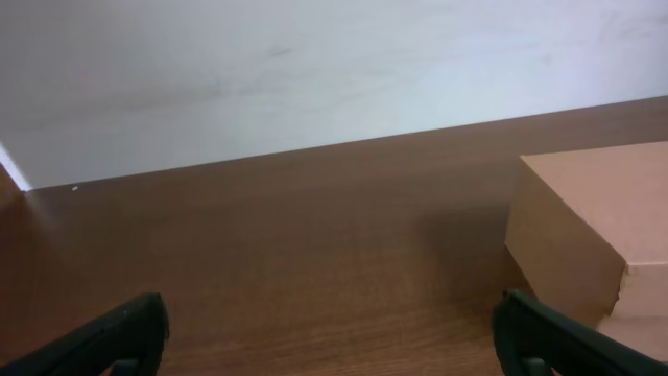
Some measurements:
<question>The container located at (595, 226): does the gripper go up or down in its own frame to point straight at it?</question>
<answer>Down</answer>
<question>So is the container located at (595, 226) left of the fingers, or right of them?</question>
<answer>Right</answer>
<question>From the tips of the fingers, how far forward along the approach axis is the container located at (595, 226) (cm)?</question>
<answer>10.7 cm</answer>
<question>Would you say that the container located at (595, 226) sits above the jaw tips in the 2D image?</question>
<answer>Yes</answer>
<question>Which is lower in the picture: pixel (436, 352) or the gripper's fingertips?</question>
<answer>Pixel (436, 352)</answer>
